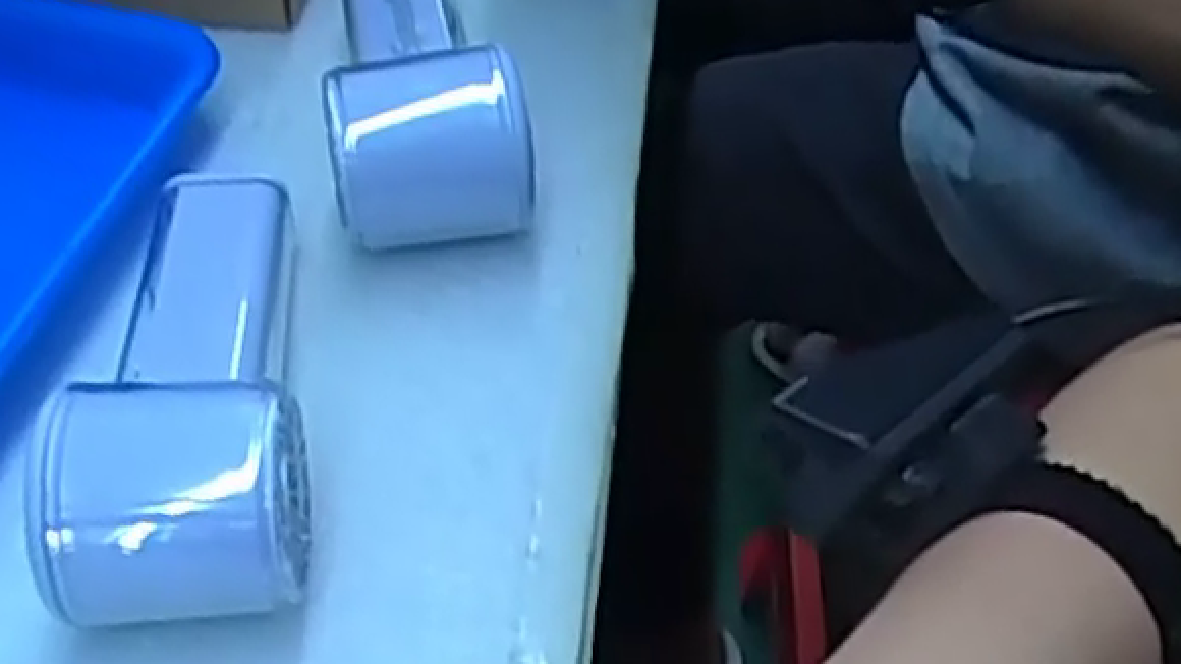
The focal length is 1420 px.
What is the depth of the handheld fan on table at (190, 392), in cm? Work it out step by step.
Edges: (178, 176), (207, 618)
Physical size ≈ 11.8 cm
Size in the image = √((207 − 178)² + (618 − 176)²) = 443 px
Distance from the camera = focal length × physical size ÷ size in the image = 1420 × 11.8 ÷ 443 = 37.8 cm
